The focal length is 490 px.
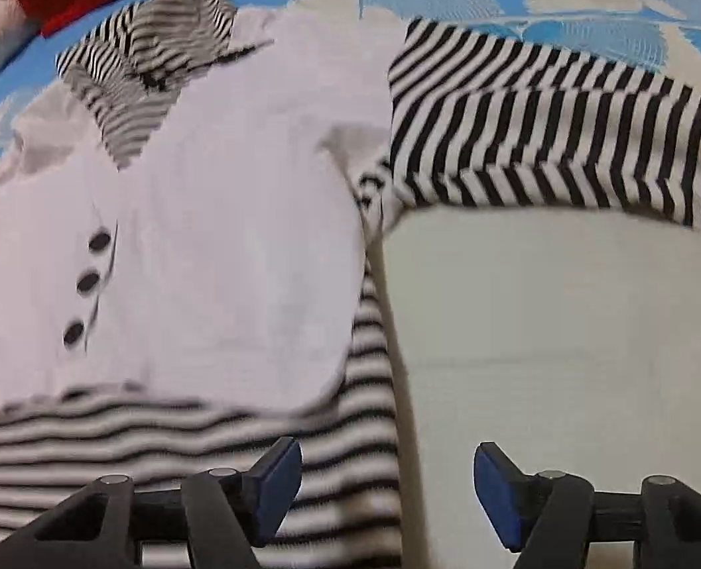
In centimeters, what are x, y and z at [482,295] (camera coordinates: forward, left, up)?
(26.4, -7.0, -0.5)

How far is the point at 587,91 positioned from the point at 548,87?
2.6 centimetres

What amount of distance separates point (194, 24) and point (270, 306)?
44.4cm

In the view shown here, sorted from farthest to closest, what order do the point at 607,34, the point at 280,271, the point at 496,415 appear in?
the point at 607,34 > the point at 280,271 > the point at 496,415

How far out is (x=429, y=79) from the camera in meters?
0.348

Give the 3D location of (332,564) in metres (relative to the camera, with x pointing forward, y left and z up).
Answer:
(0.182, 0.009, -0.113)

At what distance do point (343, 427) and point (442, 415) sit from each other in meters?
0.051

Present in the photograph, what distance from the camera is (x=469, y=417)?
0.754 ft

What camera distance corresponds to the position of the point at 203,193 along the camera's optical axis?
1.149ft

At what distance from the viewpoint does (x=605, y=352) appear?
0.231 metres

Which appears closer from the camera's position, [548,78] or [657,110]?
[657,110]

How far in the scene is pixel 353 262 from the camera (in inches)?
10.44

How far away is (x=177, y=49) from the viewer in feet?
1.670

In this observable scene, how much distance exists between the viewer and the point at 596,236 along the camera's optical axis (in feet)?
0.877

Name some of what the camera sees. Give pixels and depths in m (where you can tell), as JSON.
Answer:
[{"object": "small garment", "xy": [209, 221]}, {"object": "blue-and-white cloth", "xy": [593, 388], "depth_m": 0.223}]

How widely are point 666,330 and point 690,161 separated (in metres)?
0.105

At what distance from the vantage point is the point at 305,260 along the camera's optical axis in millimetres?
278
